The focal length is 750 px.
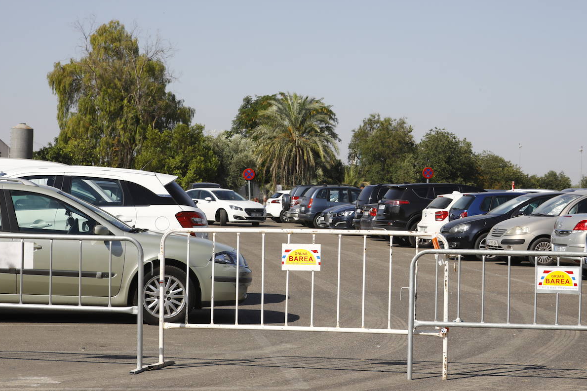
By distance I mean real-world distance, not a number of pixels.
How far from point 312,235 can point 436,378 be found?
6.22 feet

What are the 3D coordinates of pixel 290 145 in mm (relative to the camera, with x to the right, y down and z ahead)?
(-234, -3376, 50738)

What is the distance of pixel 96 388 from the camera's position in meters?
5.98

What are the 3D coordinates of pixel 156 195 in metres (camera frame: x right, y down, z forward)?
(-2.15, 0.00, 11.72)

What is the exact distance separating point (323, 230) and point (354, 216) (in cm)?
2018

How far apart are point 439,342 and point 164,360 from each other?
3.07m

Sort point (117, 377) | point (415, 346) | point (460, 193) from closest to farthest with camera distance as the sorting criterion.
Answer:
point (117, 377)
point (415, 346)
point (460, 193)

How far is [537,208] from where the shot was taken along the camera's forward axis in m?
18.2

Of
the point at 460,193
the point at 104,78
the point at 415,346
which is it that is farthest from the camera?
the point at 104,78

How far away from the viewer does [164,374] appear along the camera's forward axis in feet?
21.1

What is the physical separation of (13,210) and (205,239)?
2.28 m

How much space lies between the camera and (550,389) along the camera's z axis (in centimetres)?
612

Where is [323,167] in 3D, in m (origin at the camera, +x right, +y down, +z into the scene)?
(2.48, -2.33, 62.38)

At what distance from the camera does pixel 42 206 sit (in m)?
8.80

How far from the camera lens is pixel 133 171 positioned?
1227 cm

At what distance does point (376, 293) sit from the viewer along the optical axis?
467 inches

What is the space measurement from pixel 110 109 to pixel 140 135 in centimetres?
261

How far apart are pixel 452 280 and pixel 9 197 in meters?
7.97

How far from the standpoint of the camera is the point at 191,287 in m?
8.73

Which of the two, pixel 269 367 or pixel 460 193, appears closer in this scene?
pixel 269 367

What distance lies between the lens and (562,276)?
657 centimetres

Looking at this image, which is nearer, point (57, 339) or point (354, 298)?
point (57, 339)

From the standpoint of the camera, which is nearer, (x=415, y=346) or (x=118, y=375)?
(x=118, y=375)
